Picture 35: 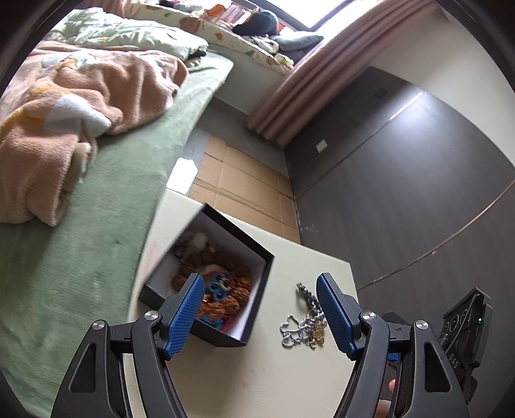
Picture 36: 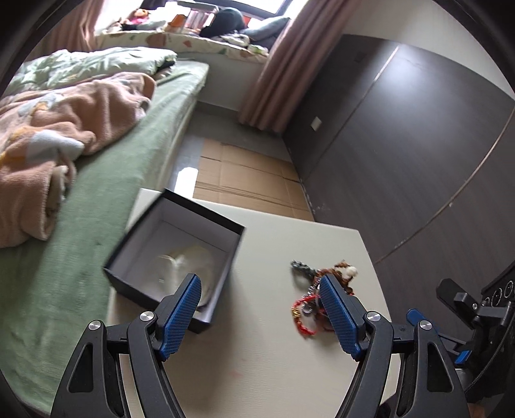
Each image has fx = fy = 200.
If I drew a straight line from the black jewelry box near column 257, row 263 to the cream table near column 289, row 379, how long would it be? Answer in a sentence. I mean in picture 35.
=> A string stretched from the black jewelry box near column 257, row 263 to the cream table near column 289, row 379 would measure 17.4 cm.
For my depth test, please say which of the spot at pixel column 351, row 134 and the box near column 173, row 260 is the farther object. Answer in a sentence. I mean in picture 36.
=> Of the pair the spot at pixel column 351, row 134 and the box near column 173, row 260, the one farther out is the spot at pixel column 351, row 134.
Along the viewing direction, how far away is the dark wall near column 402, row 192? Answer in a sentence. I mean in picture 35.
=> The dark wall near column 402, row 192 lies at roughly 69.7 cm from the camera.
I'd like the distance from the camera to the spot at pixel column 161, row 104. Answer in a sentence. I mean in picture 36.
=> The depth at the spot at pixel column 161, row 104 is 43.8 cm.
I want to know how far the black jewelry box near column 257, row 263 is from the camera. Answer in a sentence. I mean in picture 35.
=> Judging by eye, the black jewelry box near column 257, row 263 is 23.8 cm from the camera.
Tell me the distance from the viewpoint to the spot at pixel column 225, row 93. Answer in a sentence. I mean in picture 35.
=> The spot at pixel column 225, row 93 lies at roughly 136.0 cm from the camera.
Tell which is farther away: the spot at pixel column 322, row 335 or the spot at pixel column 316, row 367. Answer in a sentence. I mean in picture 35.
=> Comparing the spot at pixel column 322, row 335 with the spot at pixel column 316, row 367, the object at greater depth is the spot at pixel column 322, row 335.
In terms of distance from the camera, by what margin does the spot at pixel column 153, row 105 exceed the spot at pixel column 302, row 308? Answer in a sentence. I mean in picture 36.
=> Subtracting the depth of the spot at pixel column 302, row 308 from that of the spot at pixel column 153, row 105 gives 16.7 cm.
